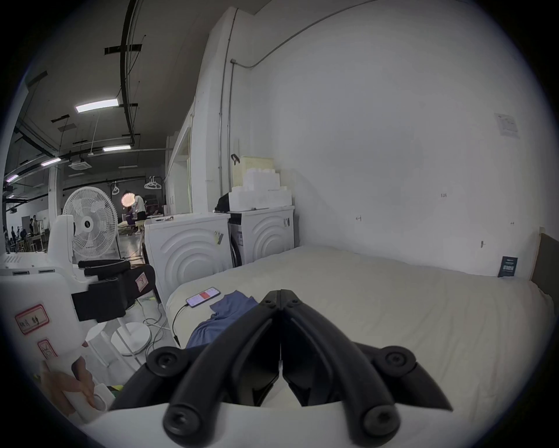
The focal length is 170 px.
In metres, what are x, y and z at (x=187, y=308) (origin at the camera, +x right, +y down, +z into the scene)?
(-0.401, 0.368, 0.595)

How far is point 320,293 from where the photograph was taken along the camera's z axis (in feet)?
2.245

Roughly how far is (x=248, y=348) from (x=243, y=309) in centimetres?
62.1

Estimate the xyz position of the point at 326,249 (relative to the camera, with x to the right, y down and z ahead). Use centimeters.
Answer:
(37.2, 19.8, 126.6)

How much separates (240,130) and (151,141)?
5.655 meters

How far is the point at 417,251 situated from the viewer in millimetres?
866

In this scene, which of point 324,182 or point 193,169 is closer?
point 324,182

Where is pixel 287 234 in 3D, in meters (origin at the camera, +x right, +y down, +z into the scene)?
(0.078, 0.098, 1.513)

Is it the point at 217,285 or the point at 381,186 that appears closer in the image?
the point at 217,285

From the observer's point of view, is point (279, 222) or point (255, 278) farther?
point (279, 222)

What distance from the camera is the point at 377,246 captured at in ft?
3.594

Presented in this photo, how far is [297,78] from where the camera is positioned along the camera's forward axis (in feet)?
4.462

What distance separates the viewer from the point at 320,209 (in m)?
1.463

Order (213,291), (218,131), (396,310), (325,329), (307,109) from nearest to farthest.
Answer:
(325,329) → (396,310) → (213,291) → (307,109) → (218,131)

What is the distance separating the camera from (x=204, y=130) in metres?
1.751

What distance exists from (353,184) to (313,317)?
4.261 ft

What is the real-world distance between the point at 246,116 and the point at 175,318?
242.9 centimetres

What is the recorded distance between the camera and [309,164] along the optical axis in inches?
58.12

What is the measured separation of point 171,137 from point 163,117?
1.011m

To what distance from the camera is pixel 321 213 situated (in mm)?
1456

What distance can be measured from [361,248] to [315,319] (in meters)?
1.297

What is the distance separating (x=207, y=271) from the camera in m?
0.998

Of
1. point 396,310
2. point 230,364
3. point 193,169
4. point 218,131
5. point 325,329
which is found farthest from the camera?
point 193,169
